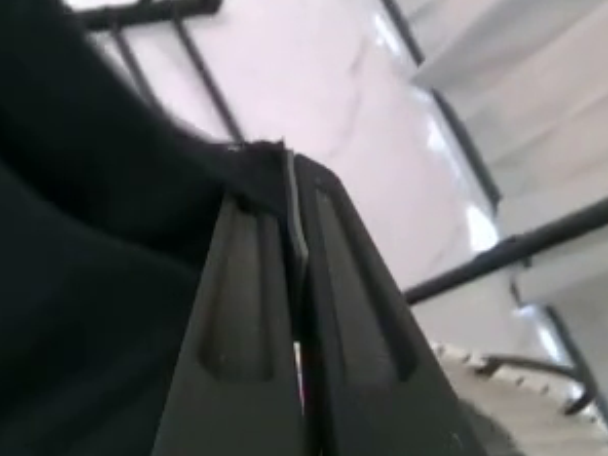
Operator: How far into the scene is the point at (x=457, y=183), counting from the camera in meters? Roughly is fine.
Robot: The camera is 1.6 m from the point at (x=457, y=183).
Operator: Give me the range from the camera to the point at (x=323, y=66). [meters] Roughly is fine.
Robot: Somewhere near 1.5 m.
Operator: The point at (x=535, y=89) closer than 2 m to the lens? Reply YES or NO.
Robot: YES
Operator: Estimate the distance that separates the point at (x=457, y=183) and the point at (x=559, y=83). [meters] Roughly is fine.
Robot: Roughly 0.3 m in a straight line.
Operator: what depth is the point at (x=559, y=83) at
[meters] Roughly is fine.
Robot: Depth: 1.4 m.
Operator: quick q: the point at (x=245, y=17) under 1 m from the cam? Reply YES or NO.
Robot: NO
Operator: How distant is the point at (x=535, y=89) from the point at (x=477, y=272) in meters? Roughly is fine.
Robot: Close to 0.8 m.
